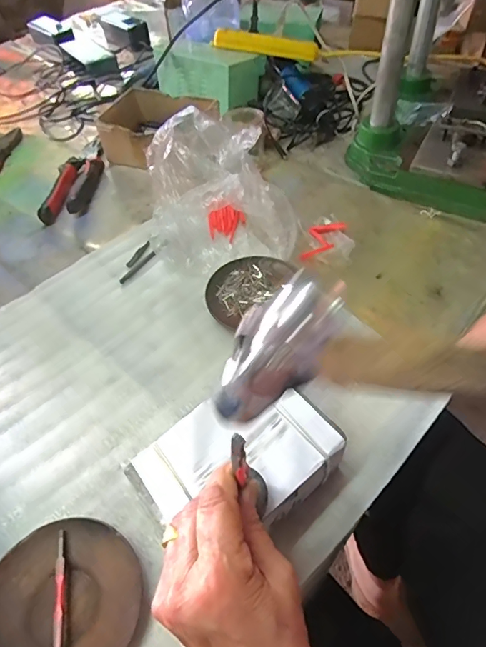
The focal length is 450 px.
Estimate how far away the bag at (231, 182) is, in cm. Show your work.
Edges: (204, 113), (205, 279)
Actual size ≈ 20.9 cm
Size in pixels = √((205 − 204)² + (279 − 113)²) = 166 px
Distance from the camera = focal length × actual size ÷ size in pixels = 450 × 20.9 ÷ 166 = 56.7 cm
